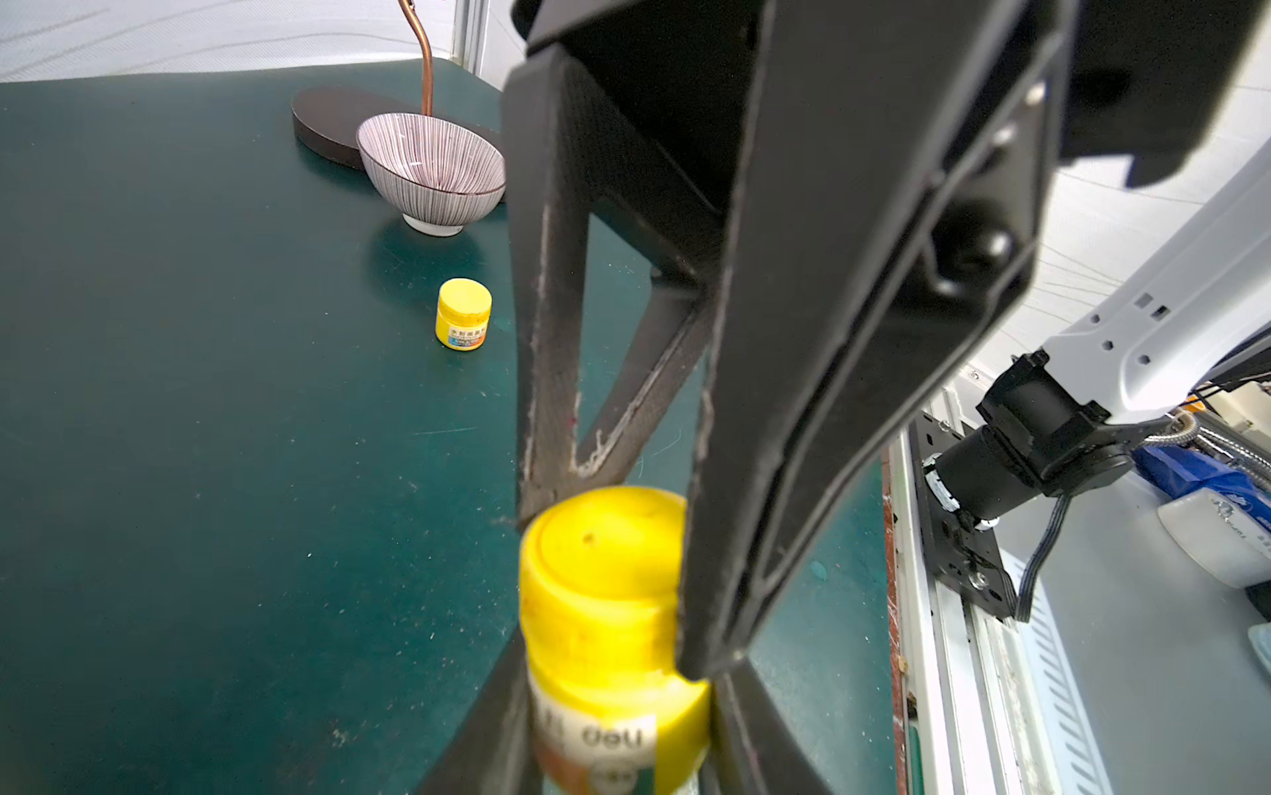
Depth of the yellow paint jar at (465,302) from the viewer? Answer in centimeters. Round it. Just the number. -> 29
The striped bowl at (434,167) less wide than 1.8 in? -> No
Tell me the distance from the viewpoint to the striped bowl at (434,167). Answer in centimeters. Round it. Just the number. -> 39
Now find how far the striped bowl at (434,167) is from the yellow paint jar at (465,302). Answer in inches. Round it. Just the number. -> 7
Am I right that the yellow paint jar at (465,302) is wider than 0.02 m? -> Yes
